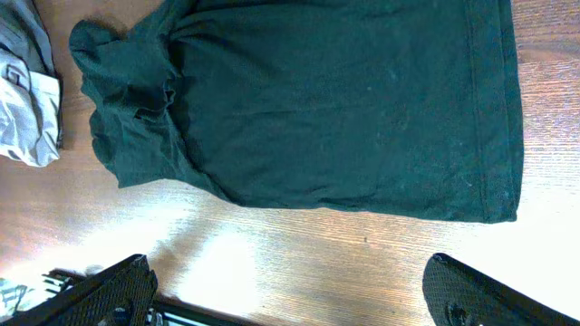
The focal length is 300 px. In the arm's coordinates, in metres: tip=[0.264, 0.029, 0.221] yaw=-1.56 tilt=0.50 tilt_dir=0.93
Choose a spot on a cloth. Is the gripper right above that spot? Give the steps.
Cloth: at (335, 104)
Where the gripper would land: (377, 169)
Offset right in the picture ≈ -0.045 m
Offset up in the picture ≈ 0.066 m
Picture right, in the arm's axes = (cos(yaw), sin(yaw)) = (cos(-1.56), sin(-1.56)) = (0.011, -1.000)
Picture up, in the arm's axes = (-sin(yaw), cos(yaw)) = (1.000, 0.011)
Move = offset right * picture right + offset up * picture up = -0.045 * (0.011, -1.000) + 0.066 * (1.000, 0.011) = (0.066, 0.046) m
Goal = tip + move = (0.264, 0.029) + (0.066, 0.046) = (0.330, 0.075) m
Distance to move = sqrt(0.066^2 + 0.046^2) = 0.080 m
Lined up (within 0.02 m)? 0.080 >= 0.02, so no
